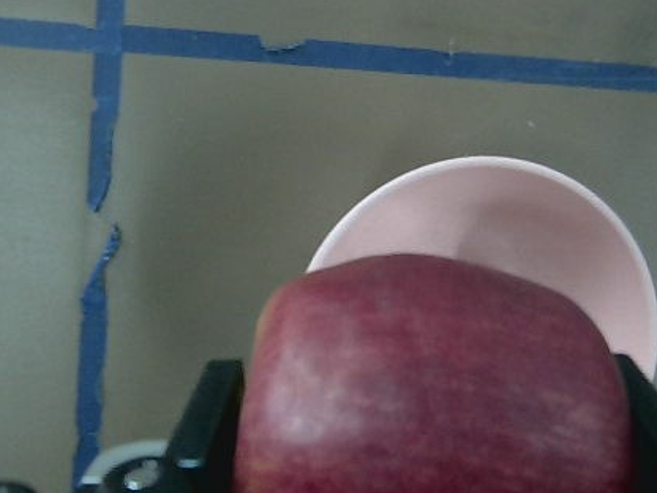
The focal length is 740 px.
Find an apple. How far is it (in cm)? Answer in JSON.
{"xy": [435, 433], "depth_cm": 11.0}
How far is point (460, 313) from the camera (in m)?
0.124
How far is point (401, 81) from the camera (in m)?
0.279
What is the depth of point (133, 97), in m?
0.270
